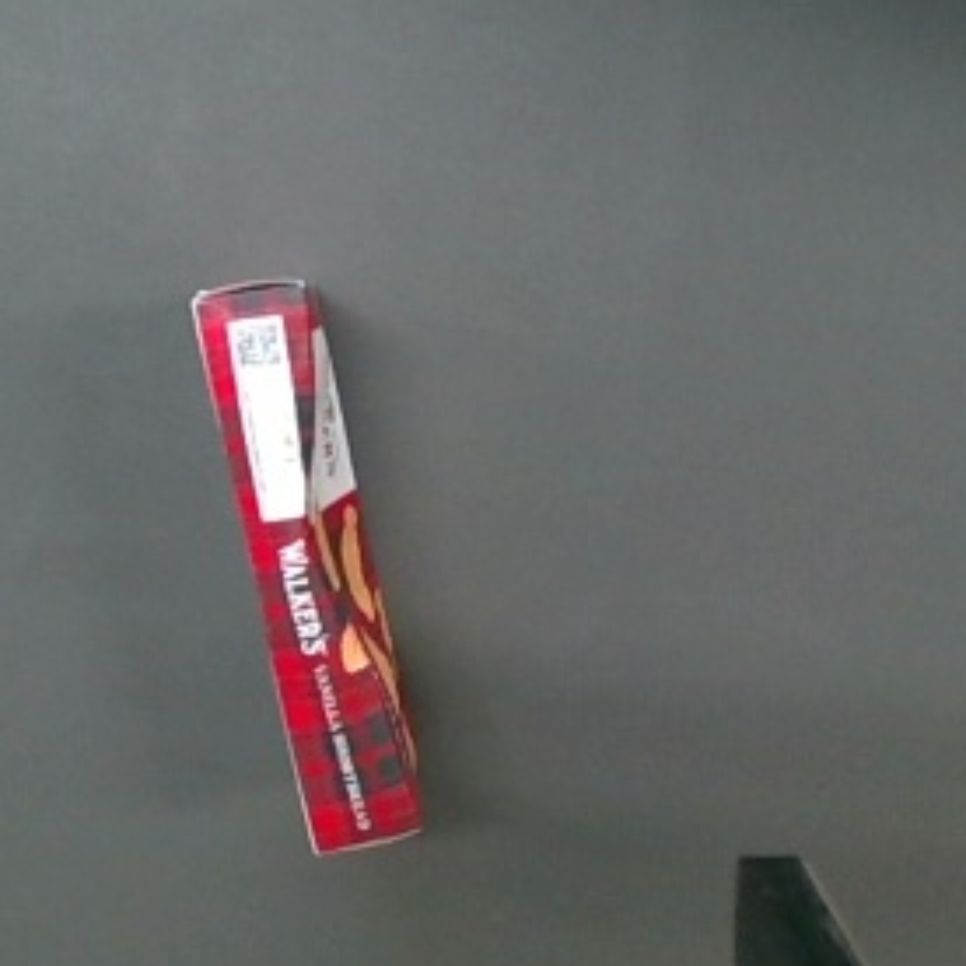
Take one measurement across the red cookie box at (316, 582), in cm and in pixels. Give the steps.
Real size ~ 21.3 cm
Endpoints: (249, 285), (376, 845)
Size in pixels = sqrt((376 - 249)**2 + (845 - 285)**2) = 574 px
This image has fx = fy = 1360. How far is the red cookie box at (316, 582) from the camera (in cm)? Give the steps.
Distance = focal length * real size / size in pixels = 1360 * 21.3 / 574 = 50.5 cm
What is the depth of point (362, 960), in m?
0.614
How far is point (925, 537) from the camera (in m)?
0.601
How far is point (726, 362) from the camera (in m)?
0.591
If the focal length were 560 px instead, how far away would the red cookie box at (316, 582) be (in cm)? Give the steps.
Distance = focal length * real size / size in pixels = 560 * 21.3 / 574 = 20.8 cm
